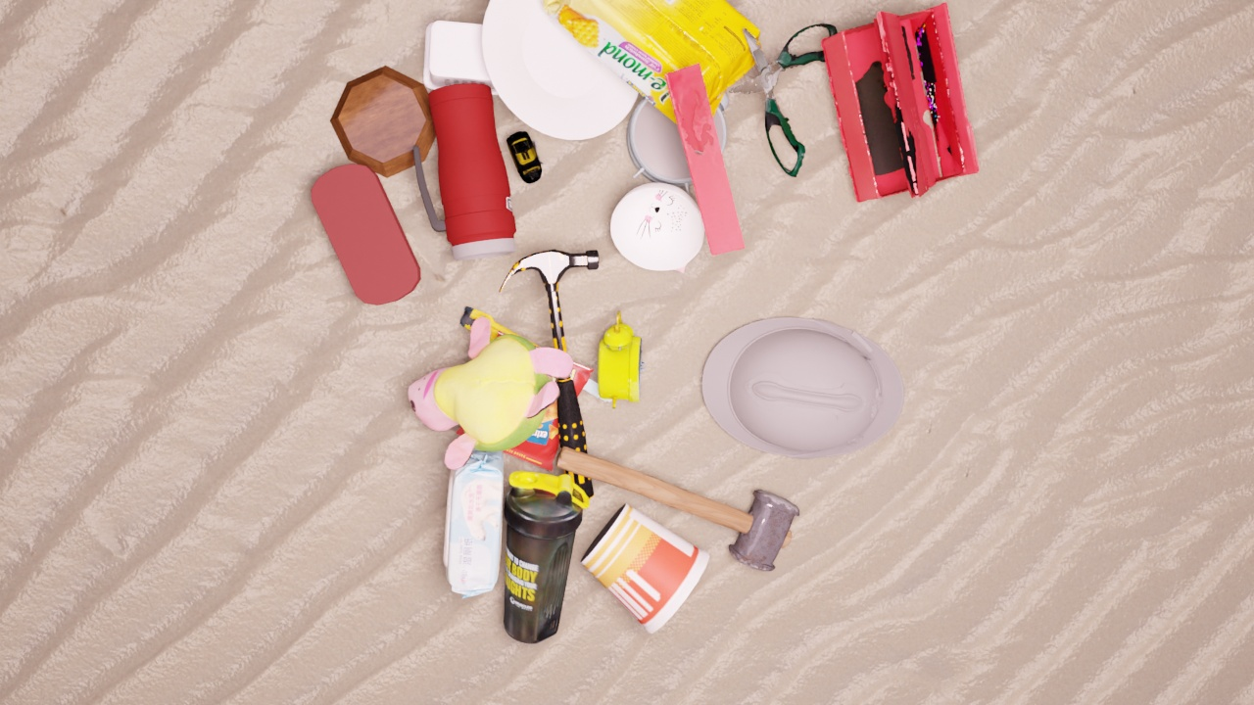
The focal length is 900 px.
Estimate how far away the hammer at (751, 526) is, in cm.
113.2
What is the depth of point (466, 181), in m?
1.041
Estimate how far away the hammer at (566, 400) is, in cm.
110.2
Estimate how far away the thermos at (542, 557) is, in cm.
111.1
